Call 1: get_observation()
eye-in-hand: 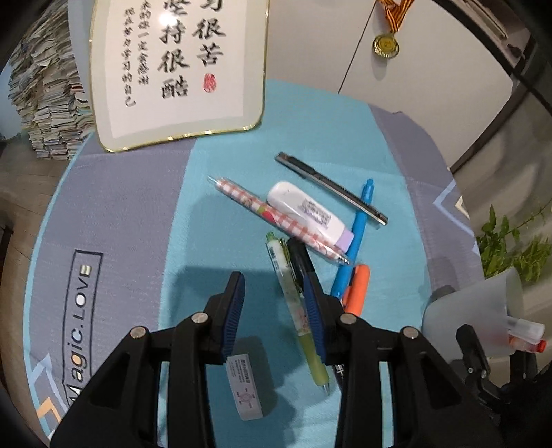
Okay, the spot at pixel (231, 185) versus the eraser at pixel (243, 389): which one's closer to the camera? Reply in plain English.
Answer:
Between the spot at pixel (231, 185) and the eraser at pixel (243, 389), the one more in the foreground is the eraser at pixel (243, 389).
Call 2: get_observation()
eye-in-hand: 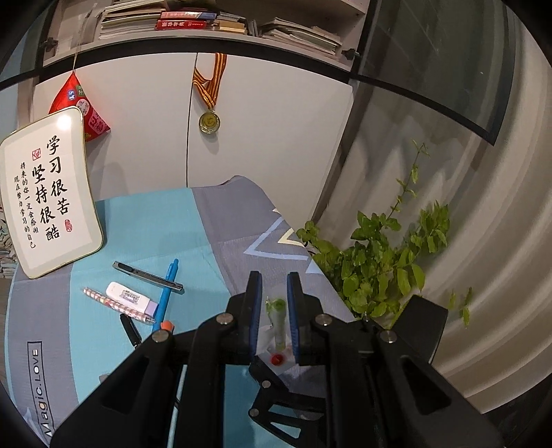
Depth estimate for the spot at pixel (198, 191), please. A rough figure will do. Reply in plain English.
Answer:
The camera is separated from the spot at pixel (198, 191) by 0.43 m.
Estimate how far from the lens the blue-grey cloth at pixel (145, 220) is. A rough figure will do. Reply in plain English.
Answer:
The distance from the camera to the blue-grey cloth at pixel (145, 220) comes out to 0.33 m.
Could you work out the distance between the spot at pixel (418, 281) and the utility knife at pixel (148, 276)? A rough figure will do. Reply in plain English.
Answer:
A straight line from the spot at pixel (418, 281) to the utility knife at pixel (148, 276) would be 0.61 m long.
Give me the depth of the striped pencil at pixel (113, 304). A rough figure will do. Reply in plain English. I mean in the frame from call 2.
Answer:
From where the picture was taken, the striped pencil at pixel (113, 304) is about 0.19 m away.
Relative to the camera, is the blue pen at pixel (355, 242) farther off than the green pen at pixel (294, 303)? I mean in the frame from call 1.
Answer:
yes
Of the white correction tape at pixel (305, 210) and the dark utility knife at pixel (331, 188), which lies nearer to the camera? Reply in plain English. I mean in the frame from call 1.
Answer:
Looking at the white correction tape at pixel (305, 210) and the dark utility knife at pixel (331, 188), what sits nearer the lens is the white correction tape.
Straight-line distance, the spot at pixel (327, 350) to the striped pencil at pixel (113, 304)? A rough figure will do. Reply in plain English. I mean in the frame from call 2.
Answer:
As the crow flies, the spot at pixel (327, 350) to the striped pencil at pixel (113, 304) is 0.26 m.
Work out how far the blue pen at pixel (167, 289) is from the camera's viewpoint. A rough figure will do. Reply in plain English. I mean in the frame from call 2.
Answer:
The range from the camera to the blue pen at pixel (167, 289) is 0.24 m.
